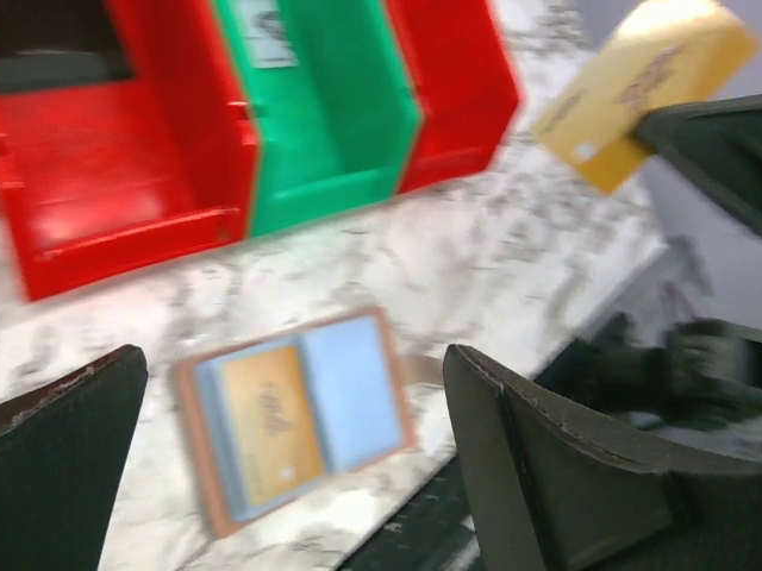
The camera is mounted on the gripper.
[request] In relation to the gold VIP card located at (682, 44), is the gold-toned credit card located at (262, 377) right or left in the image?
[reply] Left.
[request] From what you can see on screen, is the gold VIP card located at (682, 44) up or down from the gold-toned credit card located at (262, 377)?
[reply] Up.
